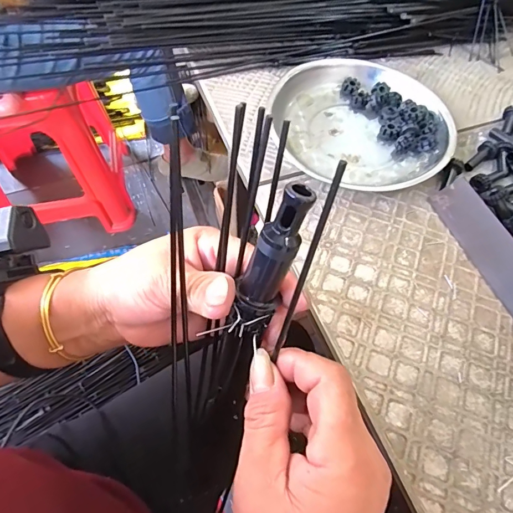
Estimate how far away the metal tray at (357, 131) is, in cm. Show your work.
Edges: (268, 102), (456, 148)
Real size ~ 20.3 cm
Apparent size = sqrt((456 - 268)**2 + (148 - 102)**2) = 194 px
Focal length ~ 390 px
Distance from the camera = focal length * real size / apparent size = 390 * 20.3 / 194 = 40.8 cm
